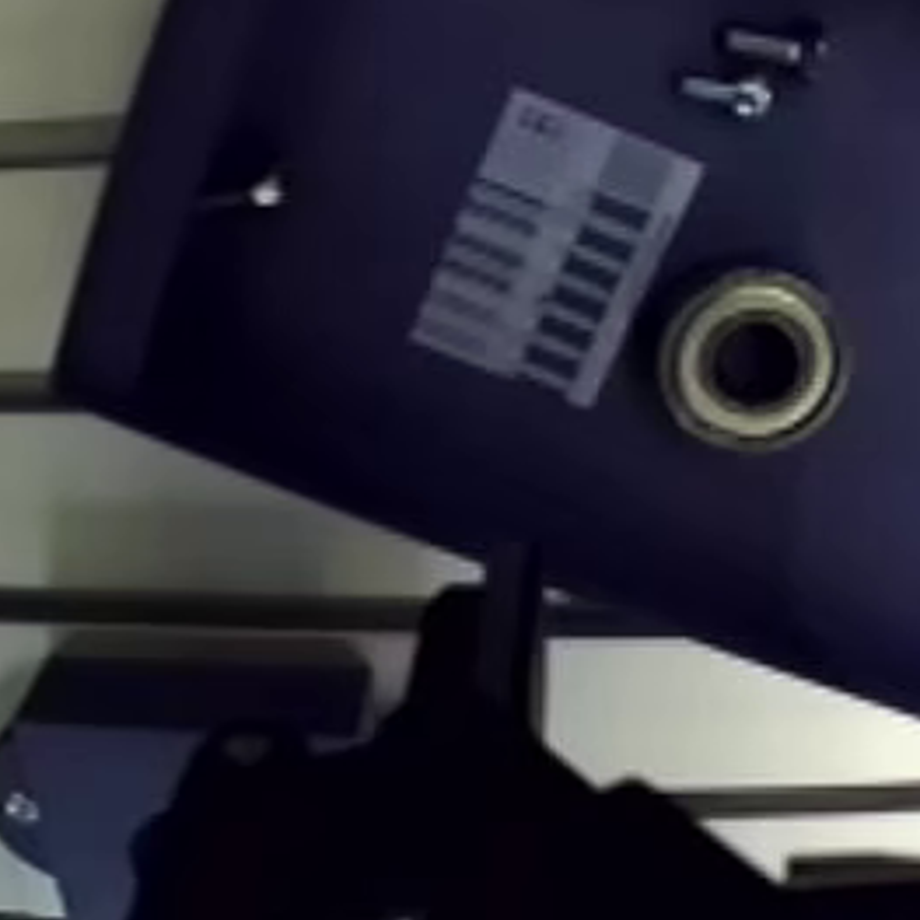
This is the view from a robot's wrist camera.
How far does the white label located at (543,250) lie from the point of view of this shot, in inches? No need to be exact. Around 9 inches.
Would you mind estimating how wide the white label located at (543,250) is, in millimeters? Around 36 millimeters.
